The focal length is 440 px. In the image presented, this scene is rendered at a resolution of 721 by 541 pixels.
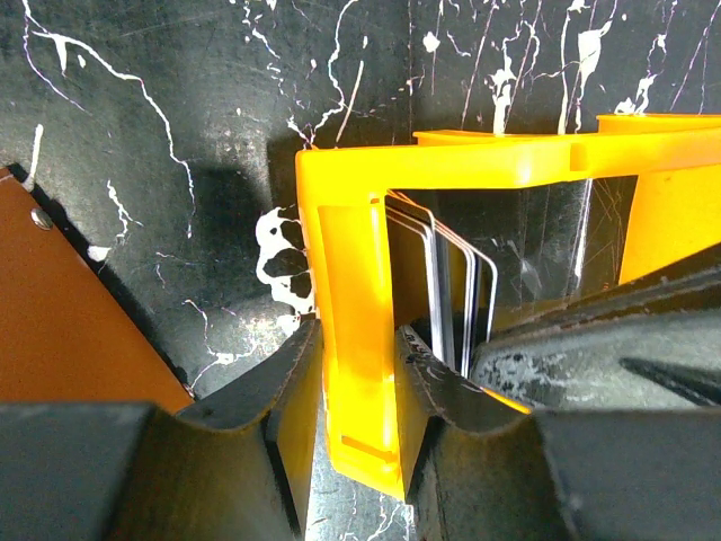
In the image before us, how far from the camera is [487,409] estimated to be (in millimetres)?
76

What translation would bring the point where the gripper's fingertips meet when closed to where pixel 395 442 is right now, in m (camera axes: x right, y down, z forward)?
(0.014, 0.038, 0.002)

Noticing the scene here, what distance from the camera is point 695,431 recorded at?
0.03 metres

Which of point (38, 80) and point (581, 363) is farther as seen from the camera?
point (38, 80)

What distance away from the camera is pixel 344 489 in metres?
0.21

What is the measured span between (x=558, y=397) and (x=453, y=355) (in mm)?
30

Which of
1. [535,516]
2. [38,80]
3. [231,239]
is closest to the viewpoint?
[535,516]

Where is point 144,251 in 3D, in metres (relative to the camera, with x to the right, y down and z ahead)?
(-0.072, -0.008, 0.144)

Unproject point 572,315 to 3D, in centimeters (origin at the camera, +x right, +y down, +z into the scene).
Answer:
(5.1, 1.0, 10.5)

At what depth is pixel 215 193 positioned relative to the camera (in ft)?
0.48

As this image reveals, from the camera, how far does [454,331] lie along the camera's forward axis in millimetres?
124

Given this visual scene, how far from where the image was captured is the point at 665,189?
0.20 metres

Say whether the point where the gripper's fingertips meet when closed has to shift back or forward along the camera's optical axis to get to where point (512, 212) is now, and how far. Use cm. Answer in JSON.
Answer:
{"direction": "forward", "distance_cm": 4.7}

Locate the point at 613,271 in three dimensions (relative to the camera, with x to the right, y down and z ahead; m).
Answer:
(0.135, -0.002, 0.234)

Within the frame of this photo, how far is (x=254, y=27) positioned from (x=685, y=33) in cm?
20.6

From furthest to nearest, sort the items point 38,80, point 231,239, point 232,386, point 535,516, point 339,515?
point 339,515 → point 231,239 → point 38,80 → point 232,386 → point 535,516

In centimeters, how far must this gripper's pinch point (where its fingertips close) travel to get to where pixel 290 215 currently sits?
4.9

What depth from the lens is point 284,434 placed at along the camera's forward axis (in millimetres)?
71

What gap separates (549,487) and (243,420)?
0.154 feet

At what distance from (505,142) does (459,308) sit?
46 millimetres

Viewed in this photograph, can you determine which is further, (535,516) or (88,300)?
(88,300)

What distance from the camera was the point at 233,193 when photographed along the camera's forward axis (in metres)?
0.15

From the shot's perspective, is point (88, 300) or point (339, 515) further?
point (339, 515)

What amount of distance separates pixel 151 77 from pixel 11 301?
0.07 m

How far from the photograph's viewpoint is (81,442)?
0.03m

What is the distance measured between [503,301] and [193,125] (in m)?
0.15

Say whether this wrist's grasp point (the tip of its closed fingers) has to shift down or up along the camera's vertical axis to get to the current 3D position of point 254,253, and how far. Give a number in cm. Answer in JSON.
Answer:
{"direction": "up", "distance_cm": 2.7}
